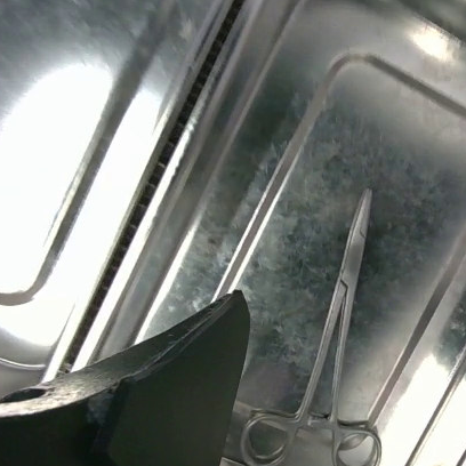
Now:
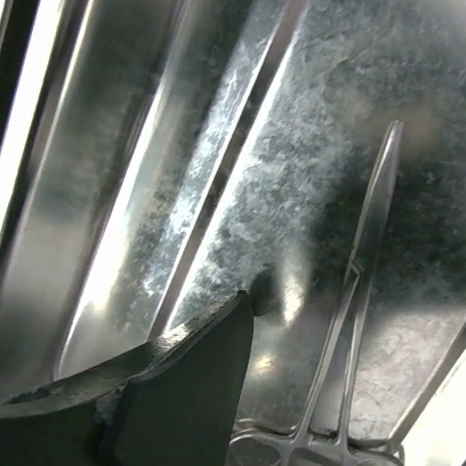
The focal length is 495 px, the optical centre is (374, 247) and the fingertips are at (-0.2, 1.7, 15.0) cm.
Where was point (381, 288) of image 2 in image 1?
[359, 300]
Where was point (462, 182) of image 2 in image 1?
[409, 227]
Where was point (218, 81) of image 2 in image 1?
[256, 167]
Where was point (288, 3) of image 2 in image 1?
[301, 122]
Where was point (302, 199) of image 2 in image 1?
[307, 240]
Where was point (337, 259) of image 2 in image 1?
[330, 281]
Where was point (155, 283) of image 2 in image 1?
[202, 303]
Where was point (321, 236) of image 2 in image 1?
[320, 265]
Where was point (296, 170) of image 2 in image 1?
[304, 222]
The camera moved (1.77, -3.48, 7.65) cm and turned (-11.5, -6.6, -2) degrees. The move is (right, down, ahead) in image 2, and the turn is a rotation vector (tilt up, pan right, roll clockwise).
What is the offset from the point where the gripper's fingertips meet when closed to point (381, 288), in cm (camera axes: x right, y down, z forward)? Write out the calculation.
Same point in image 1: (359, 300)
Lens distortion: small
Without the rotation = (359, 300) rotated by (11.5, 6.6, 2) degrees = (416, 201)
Shift in y = 201 - 288 = -87 px
Pixels from centre = 201 - 247 = -46 px
Depth = (focal length * move down - pixels from centre * move ahead) / shift = (495 * (-3.48) - (-46) * 7.65) / (-87) = (-1722.6 - (-351.9)) / (-87) = -1370.7 / (-87) = 15.8 cm
Right of the camera = (x - centre x) * depth / focal length = (381 - 374) * 15.8 / 495 = 0.2 cm
Down from the camera = (y - centre y) * depth / focal length = (288 - 247) * 15.8 / 495 = 1.3 cm
Offset = (right, down, depth) - fingertips = (0.2, 1.3, 15.8) - (-0.2, 1.7, 15.0) = (0.4, -0.4, 0.8) cm
Between the fingers? maybe
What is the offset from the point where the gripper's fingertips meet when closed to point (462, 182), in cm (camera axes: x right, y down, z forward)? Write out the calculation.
Same point in image 1: (409, 227)
Lens distortion: small
Without the rotation = (409, 227) rotated by (11.5, 6.6, 2) degrees = (472, 126)
Shift in y = 126 - 182 = -56 px
Pixels from centre = 126 - 247 = -121 px
Depth = (focal length * move down - pixels from centre * move ahead) / shift = (495 * (-3.48) - (-121) * 7.65) / (-56) = (-1722.6 - (-925.65)) / (-56) = -796.95 / (-56) = 14.2 cm
Right of the camera = (x - centre x) * depth / focal length = (462 - 374) * 14.2 / 495 = 2.5 cm
Down from the camera = (y - centre y) * depth / focal length = (182 - 247) * 14.2 / 495 = -1.9 cm
Offset = (right, down, depth) - fingertips = (2.5, -1.9, 14.2) - (-0.2, 1.7, 15.0) = (2.7, -3.6, -0.8) cm
Between the fingers? no
